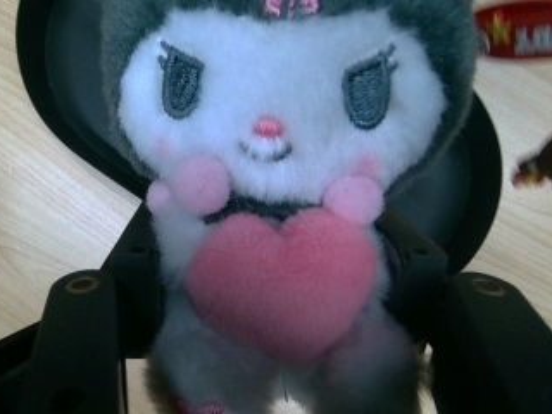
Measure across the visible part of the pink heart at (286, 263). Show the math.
Actual span ≈ 2.9 cm
Edge pixels: (248, 344), (313, 208)
Span in pixels = √((313 − 248)² + (344 − 208)²) = 151 px
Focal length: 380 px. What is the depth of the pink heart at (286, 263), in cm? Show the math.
Distance from the camera = focal length × actual span / span in pixels = 380 × 2.9 / 151 = 7.3 cm
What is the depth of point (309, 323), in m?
0.069
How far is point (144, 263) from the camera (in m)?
0.074
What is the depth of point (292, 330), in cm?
6.9
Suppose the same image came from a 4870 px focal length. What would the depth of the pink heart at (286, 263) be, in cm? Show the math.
Distance from the camera = focal length × actual span / span in pixels = 4870 × 2.9 / 151 = 93.5 cm
